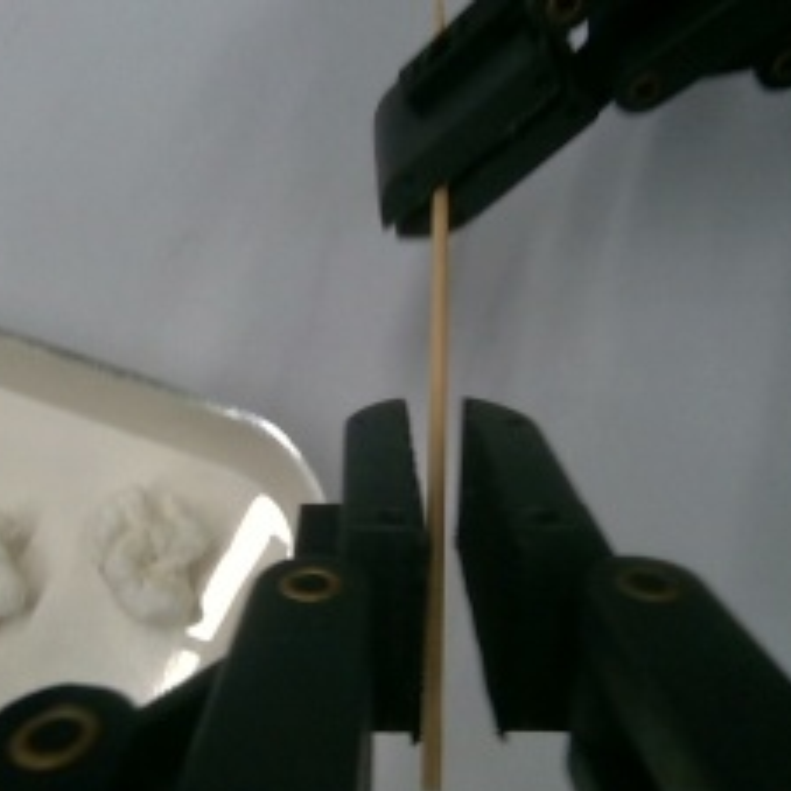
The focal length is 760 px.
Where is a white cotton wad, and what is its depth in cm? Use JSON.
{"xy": [148, 540], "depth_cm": 14.8}
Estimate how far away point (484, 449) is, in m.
0.09
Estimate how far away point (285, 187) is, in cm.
19.1
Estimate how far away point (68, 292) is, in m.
0.18
